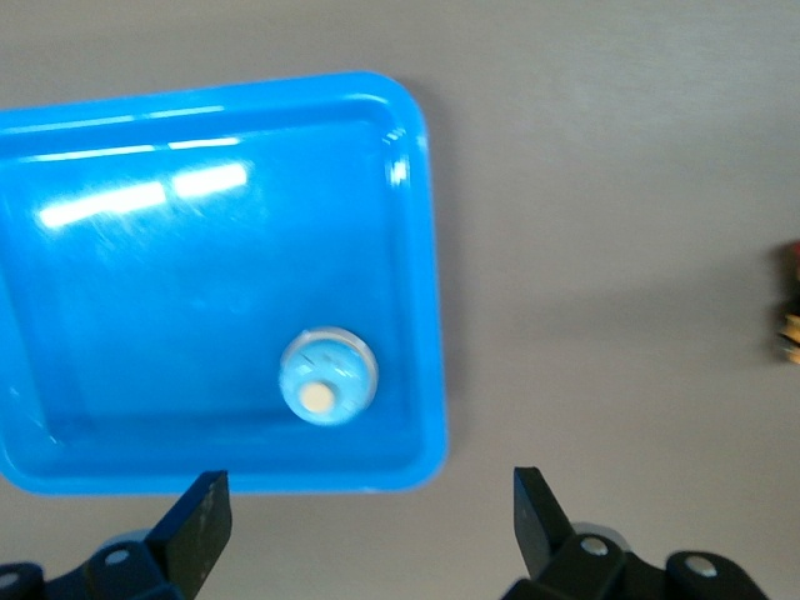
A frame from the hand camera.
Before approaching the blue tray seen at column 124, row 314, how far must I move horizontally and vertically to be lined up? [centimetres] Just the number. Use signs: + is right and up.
(-18, +3)
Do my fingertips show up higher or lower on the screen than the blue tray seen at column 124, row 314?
lower
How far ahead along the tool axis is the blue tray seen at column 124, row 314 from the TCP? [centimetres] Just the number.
18
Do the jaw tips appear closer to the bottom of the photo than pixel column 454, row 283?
yes
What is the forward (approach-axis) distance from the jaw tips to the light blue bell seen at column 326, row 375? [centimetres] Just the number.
14
